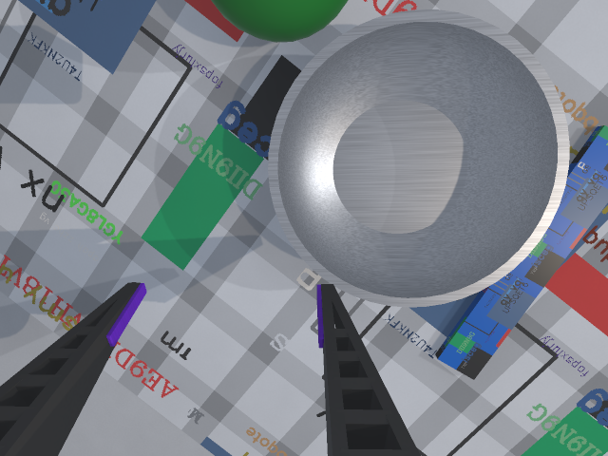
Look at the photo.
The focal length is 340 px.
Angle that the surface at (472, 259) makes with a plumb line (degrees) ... 27 deg
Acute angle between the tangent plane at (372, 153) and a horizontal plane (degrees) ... 0 deg
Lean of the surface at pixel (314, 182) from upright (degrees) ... 52 deg
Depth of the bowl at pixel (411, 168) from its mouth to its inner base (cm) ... 3 cm
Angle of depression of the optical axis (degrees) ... 79 deg
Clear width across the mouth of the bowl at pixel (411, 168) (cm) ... 9 cm
